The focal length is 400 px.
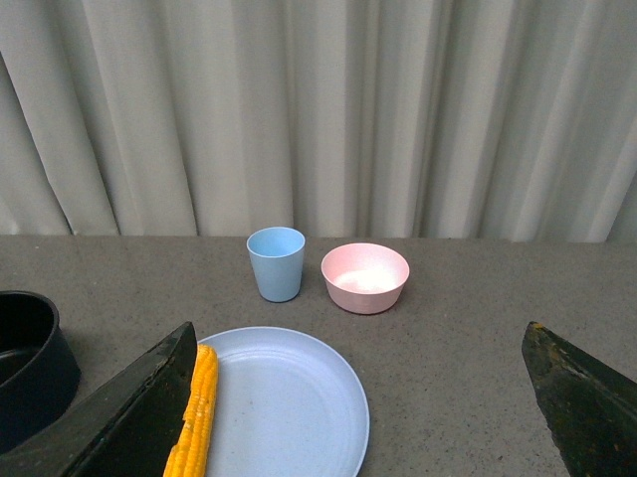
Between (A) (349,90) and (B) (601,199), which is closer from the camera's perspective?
(A) (349,90)

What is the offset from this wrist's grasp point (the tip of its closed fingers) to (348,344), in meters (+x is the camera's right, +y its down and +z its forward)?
(0.028, 0.100, 0.379)

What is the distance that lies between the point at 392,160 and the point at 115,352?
0.49m

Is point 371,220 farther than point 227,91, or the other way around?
point 371,220

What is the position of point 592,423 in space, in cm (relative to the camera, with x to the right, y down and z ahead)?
(5.4, 3.5, 7.7)

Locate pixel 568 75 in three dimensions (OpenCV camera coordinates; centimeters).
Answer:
(35.7, -24.1, 56.1)

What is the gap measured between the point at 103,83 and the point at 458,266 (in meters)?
0.59

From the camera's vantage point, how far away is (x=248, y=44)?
542 millimetres

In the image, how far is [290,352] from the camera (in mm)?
451

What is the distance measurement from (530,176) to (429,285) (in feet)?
0.86

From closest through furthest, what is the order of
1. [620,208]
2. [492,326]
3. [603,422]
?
1. [603,422]
2. [492,326]
3. [620,208]

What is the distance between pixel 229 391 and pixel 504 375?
0.985 ft

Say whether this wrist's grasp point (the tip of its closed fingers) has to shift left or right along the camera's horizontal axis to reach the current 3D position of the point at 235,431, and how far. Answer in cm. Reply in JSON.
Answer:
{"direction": "left", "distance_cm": 8.7}

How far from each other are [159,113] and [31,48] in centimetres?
17.6

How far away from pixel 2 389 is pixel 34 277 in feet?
1.11

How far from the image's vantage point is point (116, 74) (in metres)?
0.55

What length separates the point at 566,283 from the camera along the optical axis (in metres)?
0.59

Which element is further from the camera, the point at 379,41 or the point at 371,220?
the point at 371,220

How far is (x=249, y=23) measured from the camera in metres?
0.53

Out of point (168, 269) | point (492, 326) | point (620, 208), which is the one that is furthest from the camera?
point (620, 208)

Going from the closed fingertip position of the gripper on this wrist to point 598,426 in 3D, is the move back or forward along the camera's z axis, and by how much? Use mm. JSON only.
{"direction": "back", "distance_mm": 25}

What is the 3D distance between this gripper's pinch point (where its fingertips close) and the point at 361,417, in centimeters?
30.3

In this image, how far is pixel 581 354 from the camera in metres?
0.08

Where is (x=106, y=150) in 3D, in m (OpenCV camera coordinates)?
(-0.346, -0.151, 0.638)

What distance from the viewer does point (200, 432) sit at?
1.114 feet

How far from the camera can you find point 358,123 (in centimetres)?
63.2

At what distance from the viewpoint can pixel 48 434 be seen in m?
0.06
